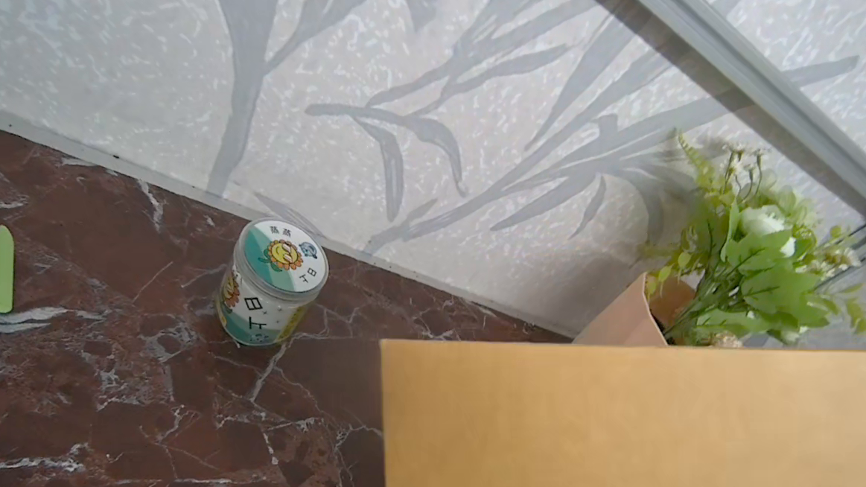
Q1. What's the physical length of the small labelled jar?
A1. roughly 114 mm

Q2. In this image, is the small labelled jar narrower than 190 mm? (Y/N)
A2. Y

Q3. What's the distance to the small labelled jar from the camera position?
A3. roughly 427 mm

